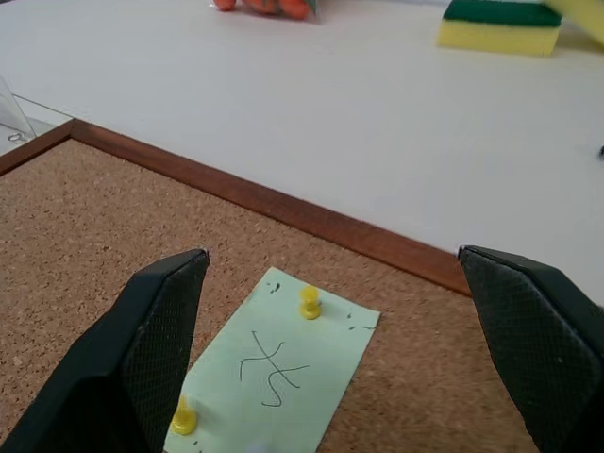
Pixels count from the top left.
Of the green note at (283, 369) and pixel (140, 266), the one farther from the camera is pixel (140, 266).
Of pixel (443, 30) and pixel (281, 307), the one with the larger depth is pixel (443, 30).
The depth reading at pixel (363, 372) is 12.6 cm.
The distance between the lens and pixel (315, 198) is 20.4 cm.
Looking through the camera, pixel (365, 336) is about 13.4 cm away.
